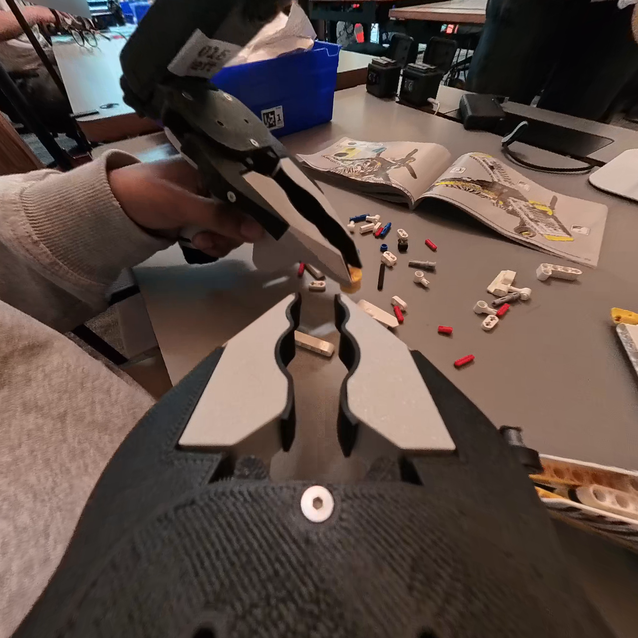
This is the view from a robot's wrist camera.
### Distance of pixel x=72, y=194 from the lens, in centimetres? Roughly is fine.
Looks like 18 centimetres.

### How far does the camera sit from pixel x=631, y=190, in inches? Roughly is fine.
Its depth is about 13 inches.

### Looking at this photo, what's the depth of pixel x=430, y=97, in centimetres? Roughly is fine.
55 centimetres from the camera.

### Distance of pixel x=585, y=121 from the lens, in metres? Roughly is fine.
Depth: 0.47 metres.

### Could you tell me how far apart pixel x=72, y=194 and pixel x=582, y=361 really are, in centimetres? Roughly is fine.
About 38 centimetres.

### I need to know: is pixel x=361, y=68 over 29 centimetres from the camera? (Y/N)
Y.

